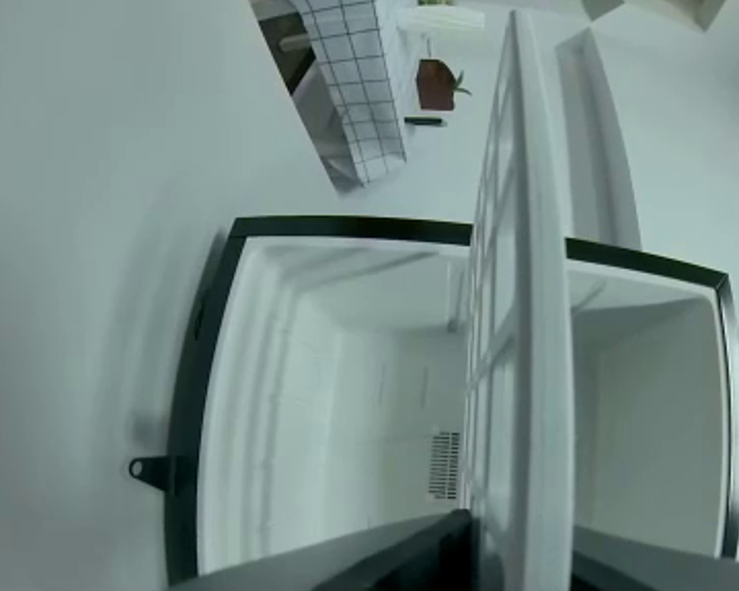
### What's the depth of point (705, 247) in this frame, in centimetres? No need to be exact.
Somewhere near 61 cm.

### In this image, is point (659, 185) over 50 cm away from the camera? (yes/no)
yes

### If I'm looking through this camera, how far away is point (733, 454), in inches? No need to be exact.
It's about 4 in away.

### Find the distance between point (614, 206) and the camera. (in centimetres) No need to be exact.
Close to 82 cm.

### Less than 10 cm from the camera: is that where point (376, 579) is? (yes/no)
yes

